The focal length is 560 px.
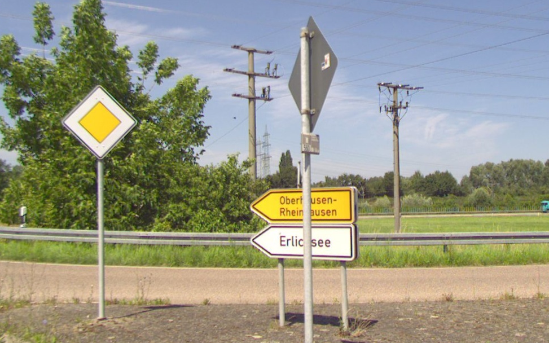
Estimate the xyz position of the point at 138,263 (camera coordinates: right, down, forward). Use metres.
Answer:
(-3.31, 2.17, 13.90)

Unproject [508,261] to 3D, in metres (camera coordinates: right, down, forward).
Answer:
(5.94, 2.20, 13.80)

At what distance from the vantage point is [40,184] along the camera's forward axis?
17680mm

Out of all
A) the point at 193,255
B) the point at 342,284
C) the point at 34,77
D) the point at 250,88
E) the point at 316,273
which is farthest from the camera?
the point at 250,88

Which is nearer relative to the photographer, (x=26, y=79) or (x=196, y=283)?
(x=196, y=283)

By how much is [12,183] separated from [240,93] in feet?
94.8

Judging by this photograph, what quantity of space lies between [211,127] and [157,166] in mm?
3106

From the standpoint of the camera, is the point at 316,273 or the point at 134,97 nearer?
the point at 316,273

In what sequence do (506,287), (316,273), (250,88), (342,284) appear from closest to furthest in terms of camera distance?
(506,287) < (342,284) < (316,273) < (250,88)

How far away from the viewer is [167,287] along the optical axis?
32.9ft

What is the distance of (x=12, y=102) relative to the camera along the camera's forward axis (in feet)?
62.7

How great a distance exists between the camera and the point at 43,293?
9.39 metres

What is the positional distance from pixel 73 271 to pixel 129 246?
474cm

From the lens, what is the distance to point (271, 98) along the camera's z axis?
166ft

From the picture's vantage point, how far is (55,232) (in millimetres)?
15456

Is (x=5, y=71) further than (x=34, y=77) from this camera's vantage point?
No

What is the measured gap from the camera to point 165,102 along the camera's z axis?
2059 cm

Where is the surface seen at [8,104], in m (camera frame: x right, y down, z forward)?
(-8.62, -2.10, 18.93)

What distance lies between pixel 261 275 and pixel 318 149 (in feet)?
26.7

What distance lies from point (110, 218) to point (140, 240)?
11.0ft

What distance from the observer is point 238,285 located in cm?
1027

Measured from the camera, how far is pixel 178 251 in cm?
1396

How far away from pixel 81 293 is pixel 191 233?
507cm
